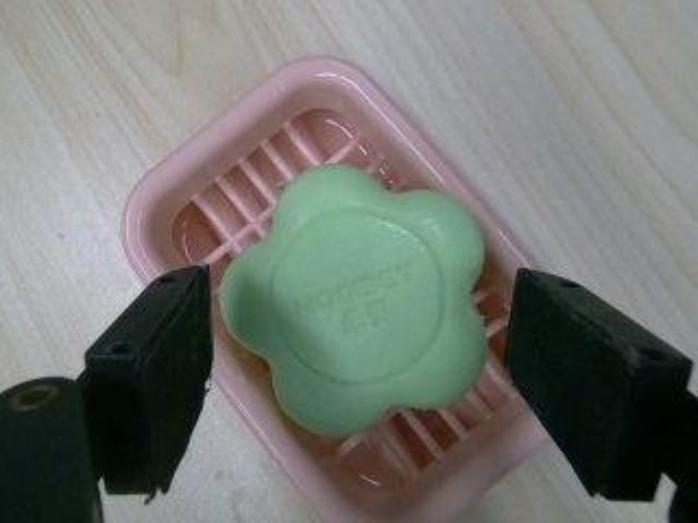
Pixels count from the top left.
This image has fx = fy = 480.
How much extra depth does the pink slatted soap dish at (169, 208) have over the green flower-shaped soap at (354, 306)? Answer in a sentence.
The pink slatted soap dish at (169, 208) is 2.5 cm farther back.
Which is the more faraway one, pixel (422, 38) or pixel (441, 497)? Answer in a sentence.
My answer is pixel (422, 38).
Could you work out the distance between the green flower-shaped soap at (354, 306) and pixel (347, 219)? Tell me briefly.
~2.0 cm
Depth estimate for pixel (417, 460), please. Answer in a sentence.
I'd estimate 13.8 cm.
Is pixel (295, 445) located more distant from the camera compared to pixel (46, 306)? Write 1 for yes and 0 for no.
0
